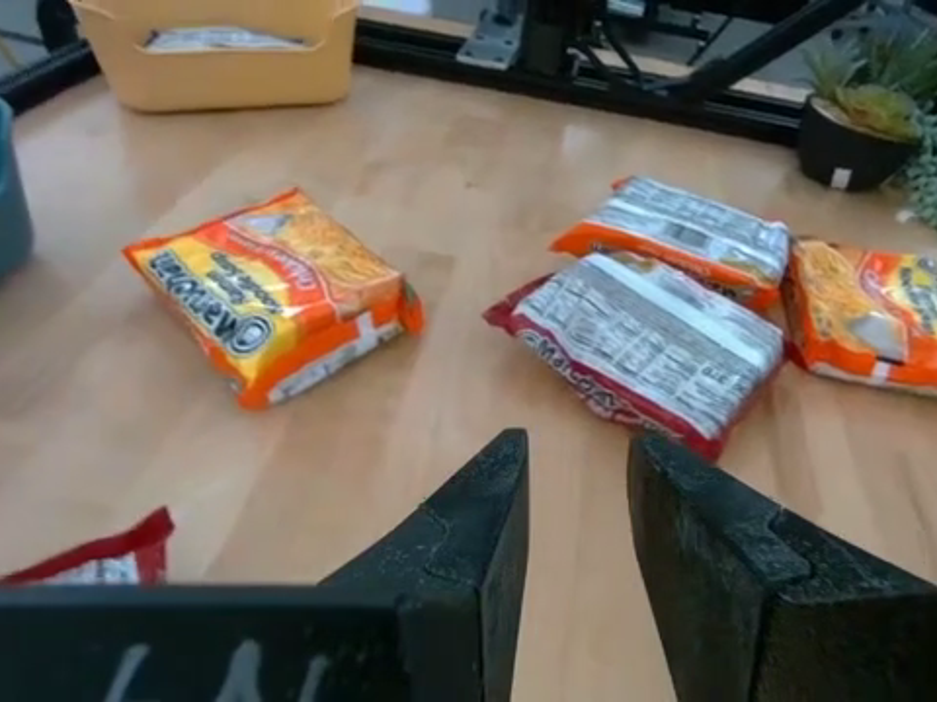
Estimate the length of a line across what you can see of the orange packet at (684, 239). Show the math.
Actual span: about 12.2 cm
Edges: (595, 213), (784, 269)
Apparent span = sqrt((784 - 595)^2 + (269 - 213)^2) = 197 px
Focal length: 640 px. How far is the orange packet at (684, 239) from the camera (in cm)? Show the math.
Distance = focal length * actual span / apparent span = 640 * 12.2 / 197 = 39.6 cm
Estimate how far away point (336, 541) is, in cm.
25.4
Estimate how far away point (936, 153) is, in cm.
53.3
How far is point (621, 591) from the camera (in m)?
0.254
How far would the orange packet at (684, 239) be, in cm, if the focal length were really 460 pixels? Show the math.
Distance = focal length * actual span / apparent span = 460 * 12.2 / 197 = 28.5 cm
